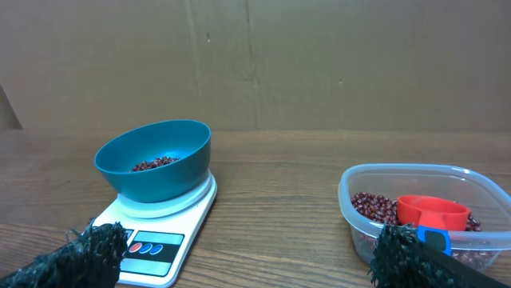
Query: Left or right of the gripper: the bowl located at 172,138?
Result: left
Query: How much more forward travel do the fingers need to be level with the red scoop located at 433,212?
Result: 13.0 cm
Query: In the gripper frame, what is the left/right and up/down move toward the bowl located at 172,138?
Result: left 14.6 cm / down 11.4 cm
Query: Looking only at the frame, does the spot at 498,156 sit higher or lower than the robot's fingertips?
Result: higher
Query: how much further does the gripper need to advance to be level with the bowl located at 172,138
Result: 35.0 cm
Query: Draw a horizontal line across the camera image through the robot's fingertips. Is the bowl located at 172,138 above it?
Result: yes
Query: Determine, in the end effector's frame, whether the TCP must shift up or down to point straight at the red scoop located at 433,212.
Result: down
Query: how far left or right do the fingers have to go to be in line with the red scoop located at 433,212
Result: right 17.6 cm
